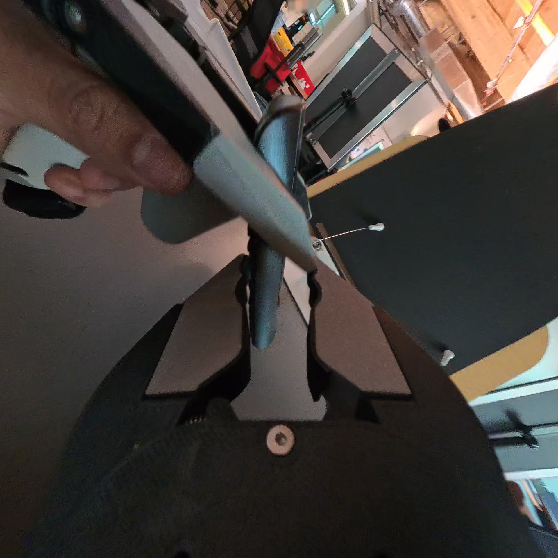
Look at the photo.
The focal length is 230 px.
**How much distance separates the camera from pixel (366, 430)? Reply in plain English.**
About 5.2 centimetres from the camera.

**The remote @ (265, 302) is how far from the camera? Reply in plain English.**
Estimated at 13.5 centimetres.

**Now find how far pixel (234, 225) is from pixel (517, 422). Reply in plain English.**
Straight line: 89.5 centimetres.

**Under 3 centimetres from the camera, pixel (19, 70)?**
Nope.

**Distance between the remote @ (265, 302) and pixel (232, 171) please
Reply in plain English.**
That's roughly 7.7 centimetres.

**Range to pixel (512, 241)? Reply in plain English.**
31.6 centimetres or so.

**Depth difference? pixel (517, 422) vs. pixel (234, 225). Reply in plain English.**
About 29.6 centimetres.

